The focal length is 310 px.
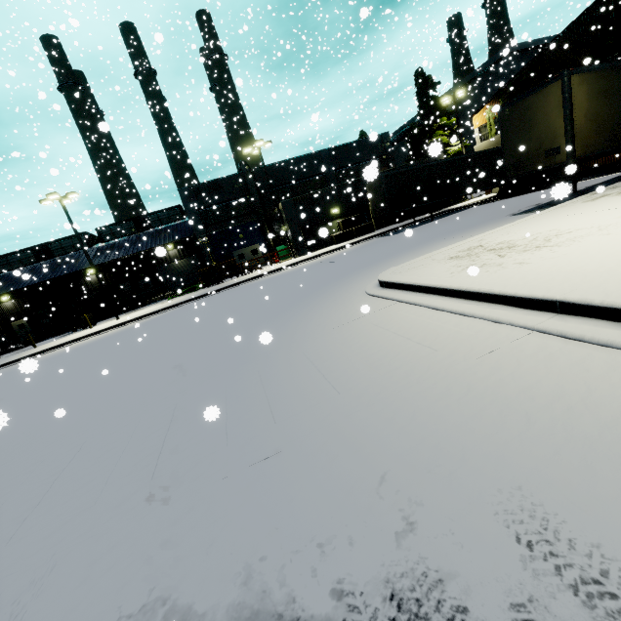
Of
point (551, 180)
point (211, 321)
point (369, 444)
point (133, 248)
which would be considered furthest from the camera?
point (133, 248)

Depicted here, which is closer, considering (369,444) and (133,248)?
(369,444)

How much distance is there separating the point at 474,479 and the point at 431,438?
0.50 meters

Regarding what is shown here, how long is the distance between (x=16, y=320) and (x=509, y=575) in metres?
49.2

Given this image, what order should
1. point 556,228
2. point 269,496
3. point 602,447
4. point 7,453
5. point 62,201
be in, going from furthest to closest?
point 62,201, point 556,228, point 7,453, point 269,496, point 602,447

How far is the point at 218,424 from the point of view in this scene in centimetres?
400

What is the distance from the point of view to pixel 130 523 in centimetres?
277

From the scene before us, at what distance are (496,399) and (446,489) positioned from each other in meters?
1.09

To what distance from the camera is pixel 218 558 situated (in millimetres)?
2177

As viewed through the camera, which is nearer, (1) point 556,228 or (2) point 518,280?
(2) point 518,280

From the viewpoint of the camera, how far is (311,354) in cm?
528

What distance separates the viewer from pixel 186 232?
3529 cm

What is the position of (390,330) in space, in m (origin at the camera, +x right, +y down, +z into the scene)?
(1.32, 0.33, 5.20)

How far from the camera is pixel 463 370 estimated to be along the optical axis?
134 inches

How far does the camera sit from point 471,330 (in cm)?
428

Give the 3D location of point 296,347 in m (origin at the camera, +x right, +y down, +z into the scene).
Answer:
(-0.27, 0.69, 5.91)

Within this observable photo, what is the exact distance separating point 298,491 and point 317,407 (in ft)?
3.84

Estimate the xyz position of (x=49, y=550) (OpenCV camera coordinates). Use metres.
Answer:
(-2.33, 2.14, 2.78)

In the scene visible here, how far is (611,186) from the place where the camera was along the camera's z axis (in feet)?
34.1

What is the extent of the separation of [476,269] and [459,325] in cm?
87

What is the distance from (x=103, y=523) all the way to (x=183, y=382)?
3255 millimetres

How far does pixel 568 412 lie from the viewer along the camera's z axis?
243cm
